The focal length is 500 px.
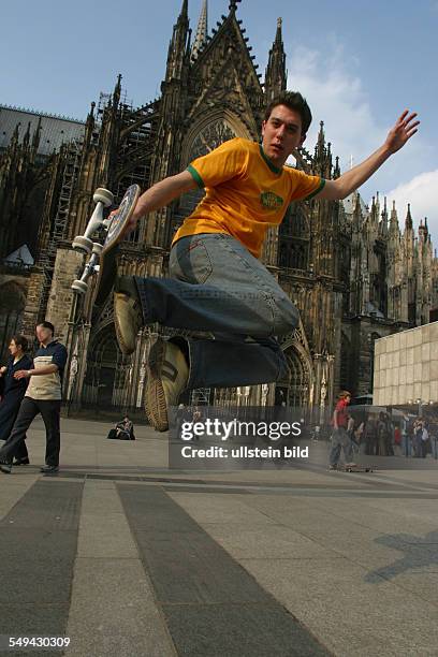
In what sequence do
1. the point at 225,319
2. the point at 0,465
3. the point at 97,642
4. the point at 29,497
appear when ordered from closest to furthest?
the point at 97,642, the point at 225,319, the point at 29,497, the point at 0,465

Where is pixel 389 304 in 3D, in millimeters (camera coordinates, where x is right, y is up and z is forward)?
(13082, 1857, 38281)

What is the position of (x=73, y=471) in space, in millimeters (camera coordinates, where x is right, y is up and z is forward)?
(-1716, -1691, 5875)

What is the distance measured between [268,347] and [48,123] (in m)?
50.8

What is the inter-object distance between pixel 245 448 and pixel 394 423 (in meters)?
8.41

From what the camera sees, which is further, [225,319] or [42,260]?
[42,260]

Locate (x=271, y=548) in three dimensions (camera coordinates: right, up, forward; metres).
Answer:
(0.28, -1.18, 2.67)

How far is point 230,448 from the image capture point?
8094mm

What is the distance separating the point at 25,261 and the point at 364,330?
78.8ft

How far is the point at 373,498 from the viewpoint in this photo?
5.36m

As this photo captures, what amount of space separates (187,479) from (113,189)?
25882mm

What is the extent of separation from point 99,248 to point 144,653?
144cm

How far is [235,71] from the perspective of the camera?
107 ft

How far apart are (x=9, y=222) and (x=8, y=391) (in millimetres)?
31677

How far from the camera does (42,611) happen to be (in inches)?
61.3

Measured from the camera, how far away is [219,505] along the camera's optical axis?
412 cm

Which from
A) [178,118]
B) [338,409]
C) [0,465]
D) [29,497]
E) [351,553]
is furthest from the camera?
[178,118]

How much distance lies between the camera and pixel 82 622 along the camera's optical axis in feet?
4.92

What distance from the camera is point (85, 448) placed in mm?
9664

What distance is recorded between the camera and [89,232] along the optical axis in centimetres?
244

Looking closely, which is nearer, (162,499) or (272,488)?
(162,499)

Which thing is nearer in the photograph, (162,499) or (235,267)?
(235,267)

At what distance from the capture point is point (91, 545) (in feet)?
8.10
